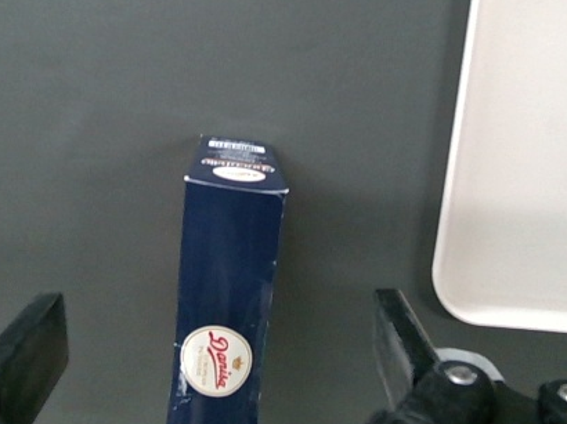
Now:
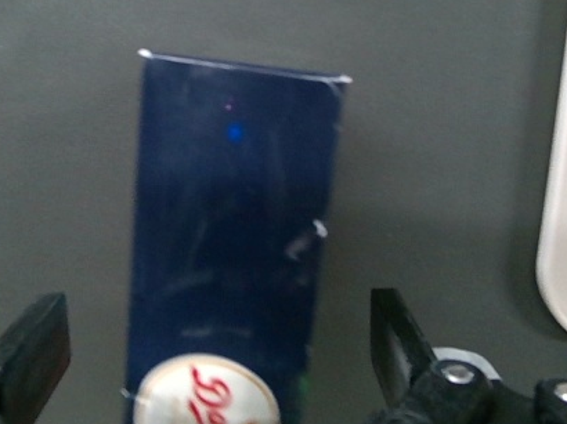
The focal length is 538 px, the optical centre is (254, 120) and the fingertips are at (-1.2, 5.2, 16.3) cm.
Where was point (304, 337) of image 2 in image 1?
[265, 317]
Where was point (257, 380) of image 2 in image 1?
[241, 338]
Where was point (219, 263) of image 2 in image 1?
[223, 282]
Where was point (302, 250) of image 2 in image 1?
[264, 275]
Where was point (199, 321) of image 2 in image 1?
[213, 309]
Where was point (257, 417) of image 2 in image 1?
[241, 355]
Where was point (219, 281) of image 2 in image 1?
[223, 291]
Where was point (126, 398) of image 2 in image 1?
[176, 347]
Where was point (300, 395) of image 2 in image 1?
[262, 346]
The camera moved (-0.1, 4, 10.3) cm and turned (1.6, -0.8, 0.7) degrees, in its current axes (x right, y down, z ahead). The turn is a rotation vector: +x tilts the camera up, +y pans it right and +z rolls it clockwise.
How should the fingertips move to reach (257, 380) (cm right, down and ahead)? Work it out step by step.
Match in image 1: (241, 338)
Lens distortion: small, but there's too little parallax to triangulate reliably
Depth ≈ 15.2 cm
Right of the camera = (x - centre x) × depth / focal length = (257 - 254) × 15.2 / 538 = 0.1 cm
Down from the camera = (y - centre y) × depth / focal length = (380 - 120) × 15.2 / 538 = 7.3 cm
From the fingertips = (right, down, depth) - fingertips = (0.1, 7.3, 15.2) - (-1.2, 5.2, 16.3) = (1.3, 2.1, -1.1) cm
Between the fingers? no
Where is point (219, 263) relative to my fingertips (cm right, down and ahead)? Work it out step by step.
Match in image 1: (223, 282)
Lens distortion: small, but there's too little parallax to triangulate reliably
Depth ≈ 15.0 cm
Right of the camera = (x - centre x) × depth / focal length = (219 - 254) × 15.0 / 538 = -1.0 cm
Down from the camera = (y - centre y) × depth / focal length = (263 - 120) × 15.0 / 538 = 4.0 cm
From the fingertips = (right, down, depth) - fingertips = (-1.0, 4.0, 15.0) - (-1.2, 5.2, 16.3) = (0.2, -1.2, -1.3) cm
Between the fingers? maybe
